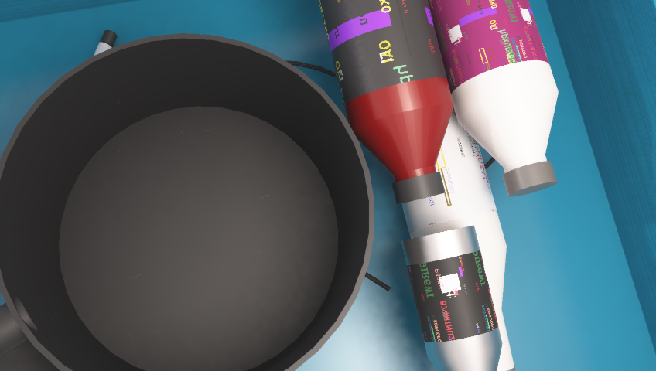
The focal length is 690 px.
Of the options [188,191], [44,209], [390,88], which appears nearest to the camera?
[390,88]

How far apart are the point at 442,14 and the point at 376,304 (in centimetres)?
20.0

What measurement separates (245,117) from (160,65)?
93 mm

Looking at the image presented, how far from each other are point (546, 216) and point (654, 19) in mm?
156

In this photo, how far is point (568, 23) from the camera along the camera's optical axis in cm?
52.0

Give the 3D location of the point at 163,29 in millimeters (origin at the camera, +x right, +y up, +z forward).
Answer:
(-120, 114, 506)

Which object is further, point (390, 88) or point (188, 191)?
point (188, 191)

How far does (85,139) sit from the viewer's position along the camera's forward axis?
0.445 meters

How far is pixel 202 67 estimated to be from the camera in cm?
42.2

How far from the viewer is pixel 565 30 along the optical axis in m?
0.527

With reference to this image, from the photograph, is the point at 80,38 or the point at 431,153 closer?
the point at 431,153

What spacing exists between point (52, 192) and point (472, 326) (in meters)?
0.270

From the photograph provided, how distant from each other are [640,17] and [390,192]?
0.199 metres

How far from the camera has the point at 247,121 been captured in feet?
1.613

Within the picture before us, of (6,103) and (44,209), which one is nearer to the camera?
(44,209)

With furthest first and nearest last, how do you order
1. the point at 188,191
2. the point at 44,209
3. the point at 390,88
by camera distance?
the point at 188,191 > the point at 44,209 > the point at 390,88

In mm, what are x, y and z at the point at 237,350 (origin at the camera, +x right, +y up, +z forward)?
(-60, -110, 459)

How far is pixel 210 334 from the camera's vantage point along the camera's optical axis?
0.459 metres

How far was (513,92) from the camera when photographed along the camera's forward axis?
0.401 meters

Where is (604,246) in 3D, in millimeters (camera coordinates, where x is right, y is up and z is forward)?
(204, -45, 510)

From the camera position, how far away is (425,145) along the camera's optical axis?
401mm

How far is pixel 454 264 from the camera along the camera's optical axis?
0.392 m

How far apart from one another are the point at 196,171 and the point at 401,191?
154 millimetres
